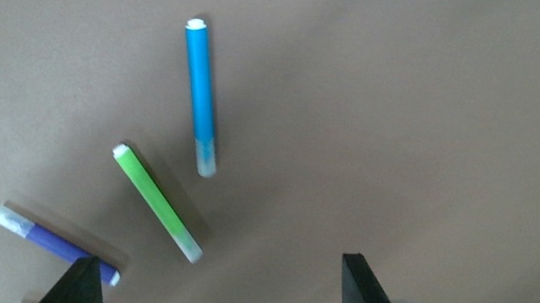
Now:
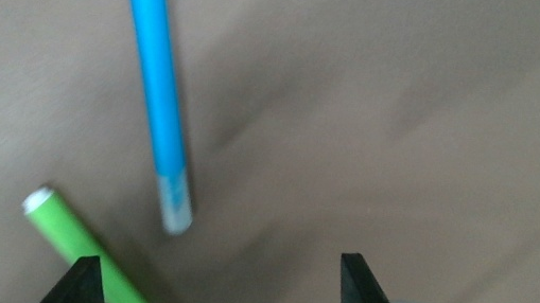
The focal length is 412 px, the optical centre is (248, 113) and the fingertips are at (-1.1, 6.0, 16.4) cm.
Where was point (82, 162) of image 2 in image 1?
[146, 123]
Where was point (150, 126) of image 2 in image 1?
[193, 109]
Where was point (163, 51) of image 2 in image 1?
[204, 68]
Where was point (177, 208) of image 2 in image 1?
[207, 161]
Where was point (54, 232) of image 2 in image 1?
[129, 173]
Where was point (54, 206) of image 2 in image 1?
[130, 154]
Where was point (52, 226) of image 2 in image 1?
[127, 168]
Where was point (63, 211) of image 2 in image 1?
[134, 159]
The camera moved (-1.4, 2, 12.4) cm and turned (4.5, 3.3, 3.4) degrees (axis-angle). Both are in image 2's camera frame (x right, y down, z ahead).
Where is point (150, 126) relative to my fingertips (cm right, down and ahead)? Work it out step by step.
Match in image 1: (193, 109)
Lens distortion: small
With the camera's turn undone = (193, 109) rotated by (-4.5, -3.3, -3.4) degrees = (169, 146)
Parallax in y = 146 - 126 = 20 px
Pixels from centre = 146 - 113 = 33 px
Depth = (focal length × move down - pixels from centre × move ahead) / parallax = (412 × 2 - 33 × 12.4) / 20 = (824 - 409.2) / 20 = 414.8 / 20 = 20.7 cm
Right of the camera = (x - centre x) × depth / focal length = (150 - 248) × 20.7 / 412 = -4.9 cm
Down from the camera = (y - centre y) × depth / focal length = (126 - 113) × 20.7 / 412 = 0.7 cm
Offset = (right, down, depth) - fingertips = (-4.9, 0.7, 20.7) - (-1.1, 6.0, 16.4) = (-3.8, -5.3, 4.3) cm
Between the fingers? no
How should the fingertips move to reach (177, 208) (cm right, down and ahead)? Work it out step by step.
Match in image 1: (207, 161)
Lens distortion: small
With the camera's turn undone = (207, 161) rotated by (-4.5, -3.3, -3.4) degrees = (186, 198)
Parallax in y = 198 - 208 = -10 px
Pixels from centre = 198 - 113 = 85 px
Depth = (focal length × move down - pixels from centre × move ahead) / parallax = (412 × 2 - 85 × 12.4) / (-10) = (824 - 1054) / (-10) = -230 / (-10) = 23.0 cm
Right of the camera = (x - centre x) × depth / focal length = (177 - 248) × 23.0 / 412 = -4.0 cm
Down from the camera = (y - centre y) × depth / focal length = (208 - 113) × 23.0 / 412 = 5.3 cm
Offset = (right, down, depth) - fingertips = (-4.0, 5.3, 23.0) - (-1.1, 6.0, 16.4) = (-2.9, -0.7, 6.6) cm
Between the fingers? no
